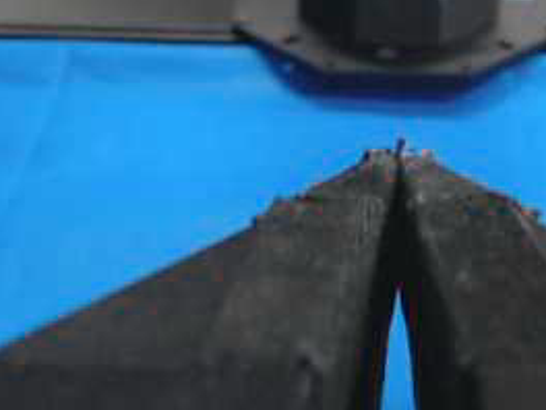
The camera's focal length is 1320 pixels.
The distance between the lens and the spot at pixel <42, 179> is 0.70 m.
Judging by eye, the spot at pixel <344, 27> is 0.78 m from the camera.
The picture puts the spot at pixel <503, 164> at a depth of 0.69 m.
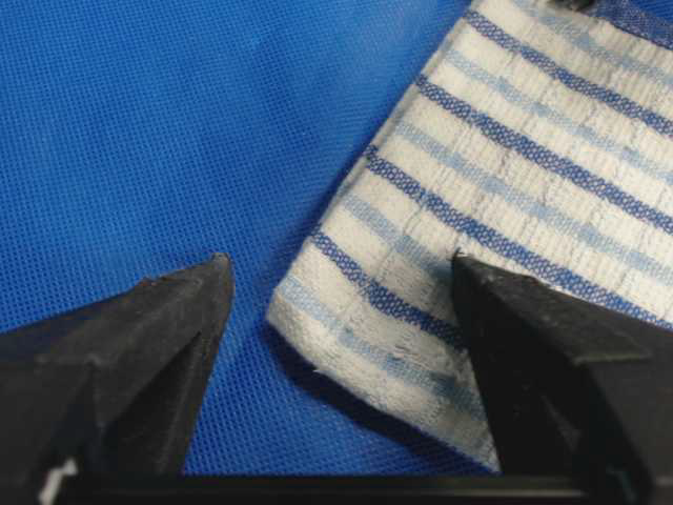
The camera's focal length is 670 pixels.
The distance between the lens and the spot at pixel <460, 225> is 0.17 m.
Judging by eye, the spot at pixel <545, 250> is 0.16 m from the camera.
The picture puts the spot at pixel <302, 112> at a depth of 0.18 m.
